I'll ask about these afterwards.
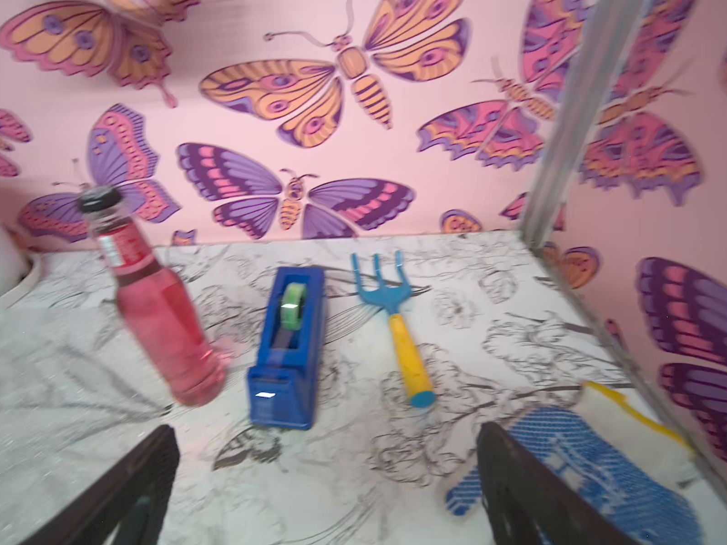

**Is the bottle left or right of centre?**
Left

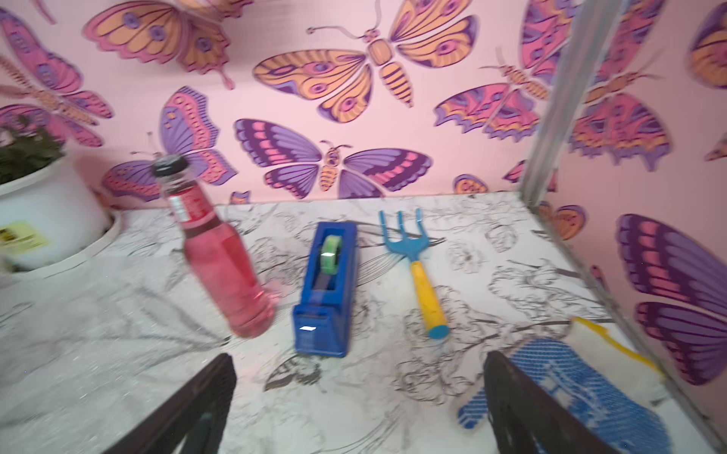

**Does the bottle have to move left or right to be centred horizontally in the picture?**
Right

